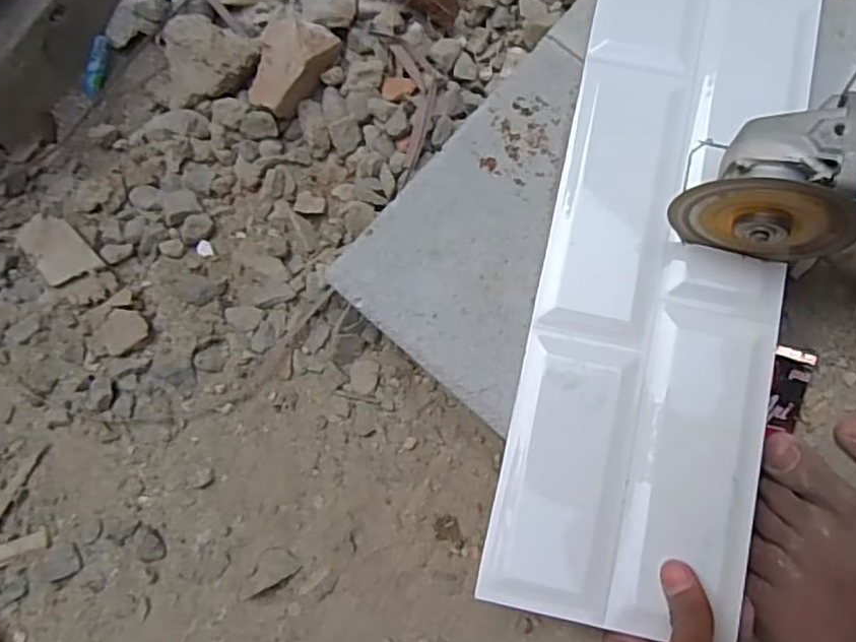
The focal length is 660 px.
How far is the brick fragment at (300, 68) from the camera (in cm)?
52.5
